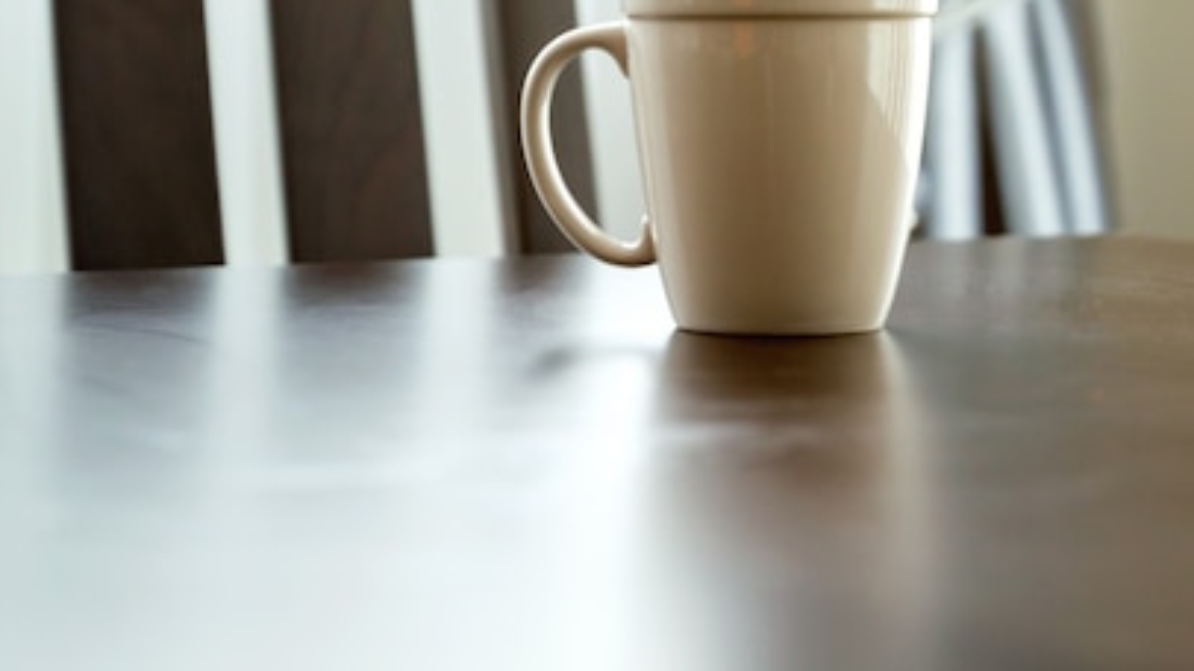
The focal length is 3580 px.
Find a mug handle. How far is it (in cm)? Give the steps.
Pixel: (545, 145)
Endpoints: (557, 36), (592, 254)
Span in the image = √((592 - 557)² + (254 - 36)²) = 221 px
True span ≈ 6.3 cm
Depth = focal length · true span / span in the image = 3580 · 6.3 / 221 = 102.1 cm
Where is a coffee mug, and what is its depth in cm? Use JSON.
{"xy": [760, 128], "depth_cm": 97.5}
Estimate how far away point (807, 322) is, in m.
0.97
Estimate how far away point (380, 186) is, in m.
1.38
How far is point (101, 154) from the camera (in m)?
1.34
